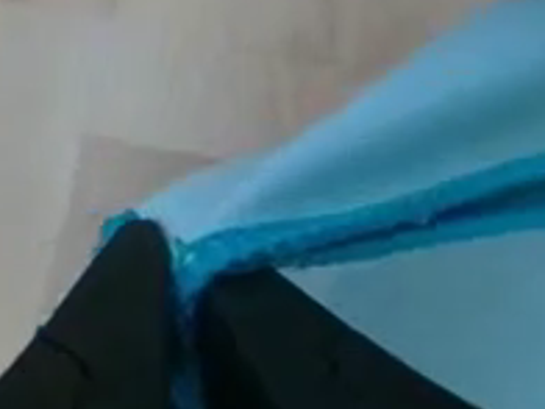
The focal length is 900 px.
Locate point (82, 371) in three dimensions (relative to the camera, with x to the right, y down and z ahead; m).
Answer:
(-0.015, 0.013, 0.068)

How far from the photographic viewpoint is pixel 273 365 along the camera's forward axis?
0.073 meters

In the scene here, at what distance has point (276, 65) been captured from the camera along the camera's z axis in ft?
1.114

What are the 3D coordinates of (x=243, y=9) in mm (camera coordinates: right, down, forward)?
(-12, -75, 347)

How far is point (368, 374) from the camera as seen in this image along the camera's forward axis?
0.072 metres

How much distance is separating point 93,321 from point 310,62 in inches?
10.78

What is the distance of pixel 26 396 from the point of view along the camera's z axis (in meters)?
0.064

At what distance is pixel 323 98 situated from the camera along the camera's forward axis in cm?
33.7

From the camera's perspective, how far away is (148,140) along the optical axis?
12.55 inches

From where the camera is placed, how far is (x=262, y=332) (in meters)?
0.079

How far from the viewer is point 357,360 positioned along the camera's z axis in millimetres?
75

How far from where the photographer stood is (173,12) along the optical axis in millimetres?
341

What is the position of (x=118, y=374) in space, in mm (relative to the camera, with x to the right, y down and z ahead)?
(-12, 13, 69)
